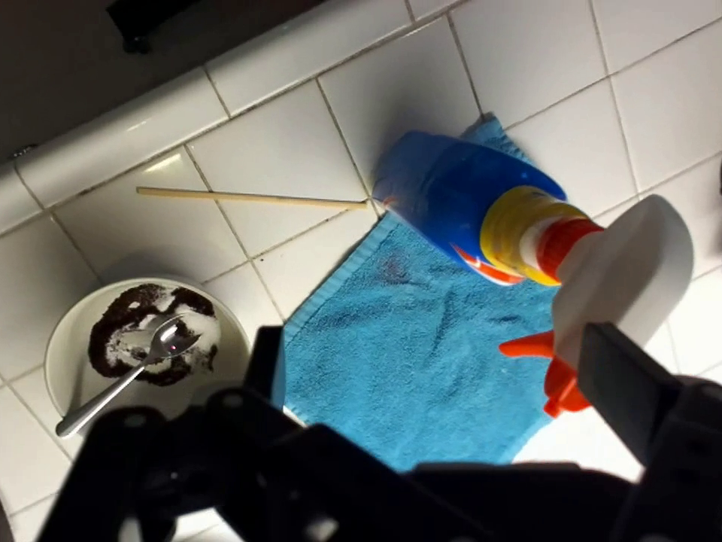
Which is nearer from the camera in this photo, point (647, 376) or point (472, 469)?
point (472, 469)

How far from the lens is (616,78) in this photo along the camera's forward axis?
0.474 metres

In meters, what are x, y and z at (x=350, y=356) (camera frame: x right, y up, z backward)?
(-0.010, -0.078, -0.502)

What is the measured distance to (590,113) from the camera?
479 millimetres

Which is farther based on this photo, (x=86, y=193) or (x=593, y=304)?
(x=86, y=193)

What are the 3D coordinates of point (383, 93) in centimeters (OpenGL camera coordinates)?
(1.8, 13.9, -43.7)

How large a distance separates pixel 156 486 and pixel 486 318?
447 millimetres

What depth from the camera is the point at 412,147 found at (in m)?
0.407

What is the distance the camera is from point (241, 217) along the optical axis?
443 millimetres

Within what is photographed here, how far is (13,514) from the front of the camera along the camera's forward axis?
48.0cm

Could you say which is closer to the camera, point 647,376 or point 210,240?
point 647,376

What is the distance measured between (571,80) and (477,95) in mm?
82

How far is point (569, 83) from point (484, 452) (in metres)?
0.364

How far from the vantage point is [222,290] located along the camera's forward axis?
0.459 m

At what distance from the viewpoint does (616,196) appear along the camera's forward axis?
512 millimetres

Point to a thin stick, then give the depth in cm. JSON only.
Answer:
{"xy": [252, 197], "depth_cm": 44.0}

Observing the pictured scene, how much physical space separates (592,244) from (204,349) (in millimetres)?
329

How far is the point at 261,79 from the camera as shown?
41.3 centimetres
